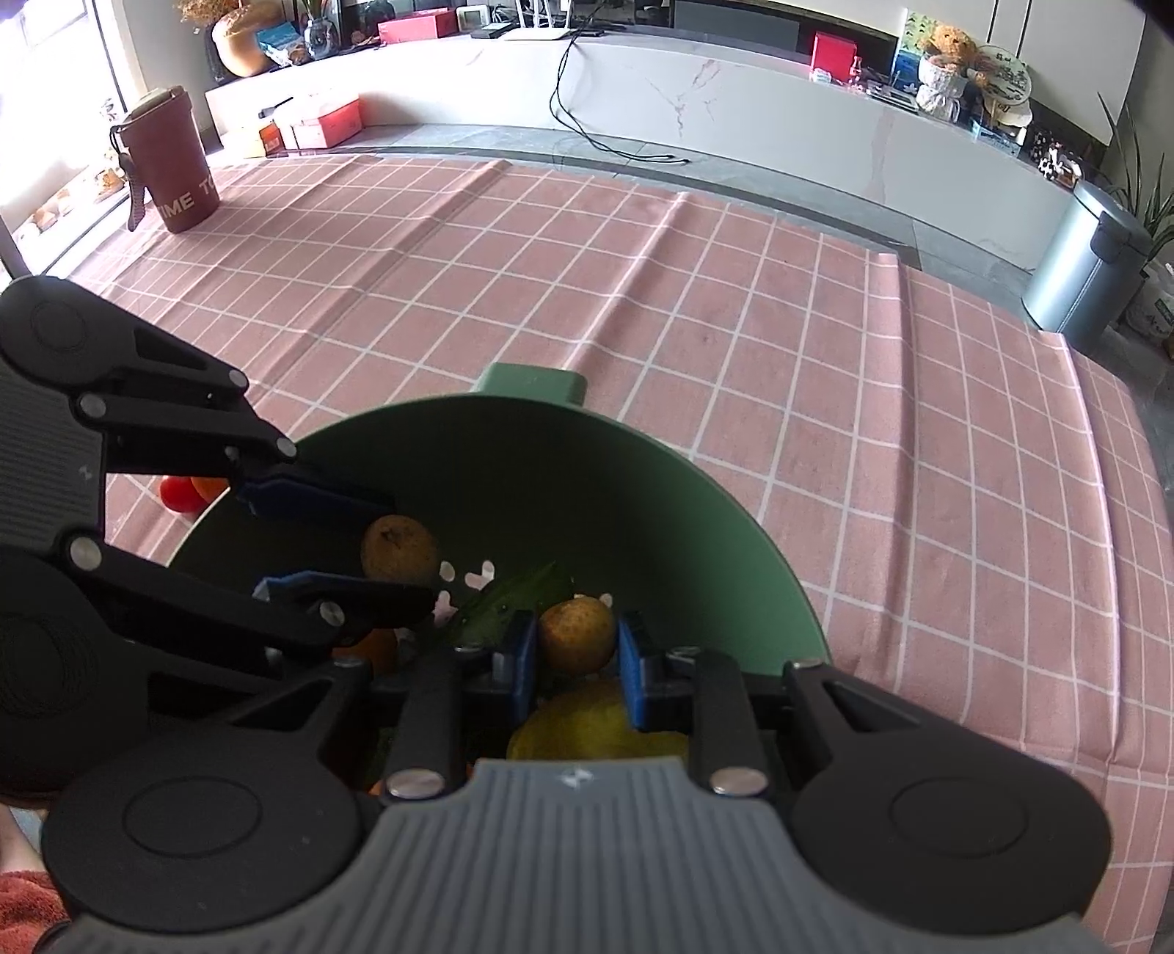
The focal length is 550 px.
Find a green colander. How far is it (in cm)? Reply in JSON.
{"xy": [519, 478], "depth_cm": 17.9}
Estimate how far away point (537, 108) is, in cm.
136.1
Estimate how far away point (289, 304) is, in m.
0.326
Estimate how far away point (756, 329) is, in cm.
29.9
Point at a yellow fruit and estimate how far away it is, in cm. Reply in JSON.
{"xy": [577, 630], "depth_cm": 13.6}
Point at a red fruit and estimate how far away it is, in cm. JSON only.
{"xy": [177, 492], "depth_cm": 22.3}
